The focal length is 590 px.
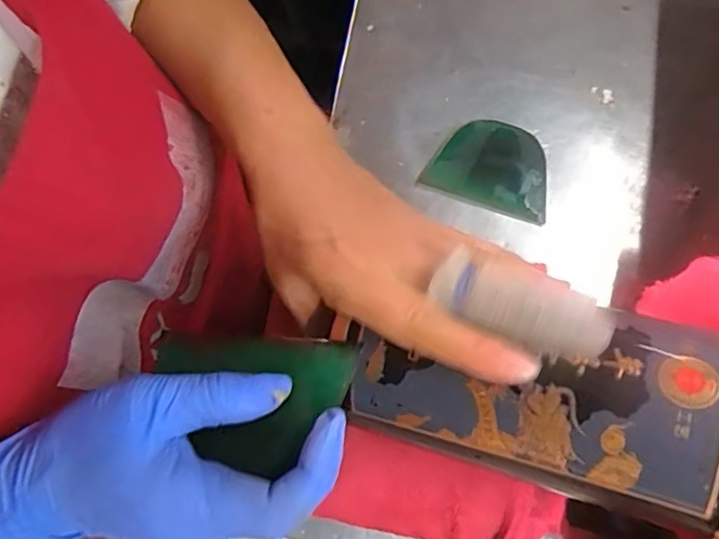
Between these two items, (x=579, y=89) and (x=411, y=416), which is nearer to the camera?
(x=411, y=416)

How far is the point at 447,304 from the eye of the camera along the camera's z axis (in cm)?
23.4

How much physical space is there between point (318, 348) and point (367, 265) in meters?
0.041

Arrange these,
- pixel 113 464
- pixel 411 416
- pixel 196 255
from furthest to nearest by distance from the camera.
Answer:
pixel 196 255
pixel 411 416
pixel 113 464

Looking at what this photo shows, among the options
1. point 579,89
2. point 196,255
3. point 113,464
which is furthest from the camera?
point 579,89

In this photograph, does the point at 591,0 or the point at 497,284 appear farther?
the point at 591,0

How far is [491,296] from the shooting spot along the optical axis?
0.230m

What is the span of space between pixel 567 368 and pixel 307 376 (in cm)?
10.1

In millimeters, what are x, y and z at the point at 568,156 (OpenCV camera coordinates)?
(137, -74, 394)

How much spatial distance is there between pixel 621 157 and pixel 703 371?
215mm

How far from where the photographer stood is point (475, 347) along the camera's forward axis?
0.224 metres

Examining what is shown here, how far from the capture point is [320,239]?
0.252 metres

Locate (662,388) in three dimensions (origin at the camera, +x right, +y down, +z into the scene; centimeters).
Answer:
(10.8, 4.2, 21.4)

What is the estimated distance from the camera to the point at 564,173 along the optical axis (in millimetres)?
392

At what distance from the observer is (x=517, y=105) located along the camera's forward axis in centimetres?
40.3

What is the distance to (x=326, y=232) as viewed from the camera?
253mm

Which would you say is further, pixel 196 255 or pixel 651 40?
pixel 651 40

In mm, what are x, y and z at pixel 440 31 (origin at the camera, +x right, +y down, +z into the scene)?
(57, -166, 414)

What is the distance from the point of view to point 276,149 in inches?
10.93

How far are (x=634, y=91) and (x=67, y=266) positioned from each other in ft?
1.203

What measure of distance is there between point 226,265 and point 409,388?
21.9 centimetres

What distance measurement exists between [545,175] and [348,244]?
0.645 ft

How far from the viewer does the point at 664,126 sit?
39.7 centimetres
